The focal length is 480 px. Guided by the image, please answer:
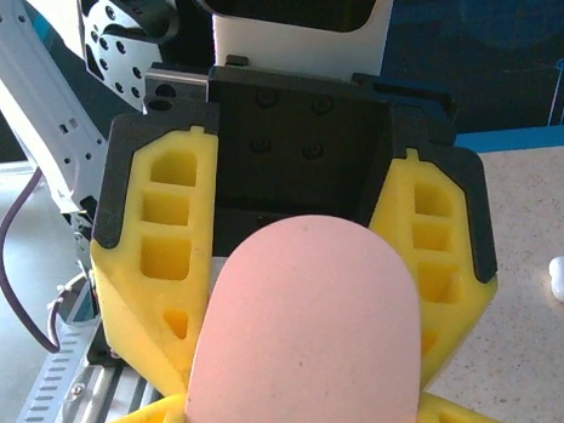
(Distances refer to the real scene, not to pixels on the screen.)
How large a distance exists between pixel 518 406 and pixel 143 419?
396mm

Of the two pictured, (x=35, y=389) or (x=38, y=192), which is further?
(x=38, y=192)

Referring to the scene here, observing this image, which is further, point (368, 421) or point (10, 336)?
point (10, 336)

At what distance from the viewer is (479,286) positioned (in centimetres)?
10.8

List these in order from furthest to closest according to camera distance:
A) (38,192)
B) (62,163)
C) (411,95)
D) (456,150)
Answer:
(38,192) > (62,163) > (411,95) > (456,150)

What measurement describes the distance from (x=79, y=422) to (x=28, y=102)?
284mm

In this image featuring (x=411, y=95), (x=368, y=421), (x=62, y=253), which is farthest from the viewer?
(x=62, y=253)

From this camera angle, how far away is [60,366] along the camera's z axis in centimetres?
48.1

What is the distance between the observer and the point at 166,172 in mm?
117

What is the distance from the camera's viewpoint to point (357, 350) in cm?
8.1

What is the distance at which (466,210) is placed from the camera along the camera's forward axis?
0.391 ft

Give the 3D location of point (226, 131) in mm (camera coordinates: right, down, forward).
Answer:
(-16, -23, 143)

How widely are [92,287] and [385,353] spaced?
1.706 ft

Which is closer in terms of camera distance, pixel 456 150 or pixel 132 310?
pixel 132 310

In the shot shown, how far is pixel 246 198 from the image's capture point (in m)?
0.16

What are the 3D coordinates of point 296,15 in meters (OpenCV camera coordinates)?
(0.004, -0.046, 0.115)

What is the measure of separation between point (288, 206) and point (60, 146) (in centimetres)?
32.0

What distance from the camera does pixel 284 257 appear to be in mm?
92

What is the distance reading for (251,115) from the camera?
14.1cm

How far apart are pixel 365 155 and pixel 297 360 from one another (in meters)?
0.08

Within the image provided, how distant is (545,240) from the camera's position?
20.83 inches

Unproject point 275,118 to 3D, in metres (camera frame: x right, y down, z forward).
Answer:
(-0.002, -0.027, 0.141)

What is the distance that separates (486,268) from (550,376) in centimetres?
36.6
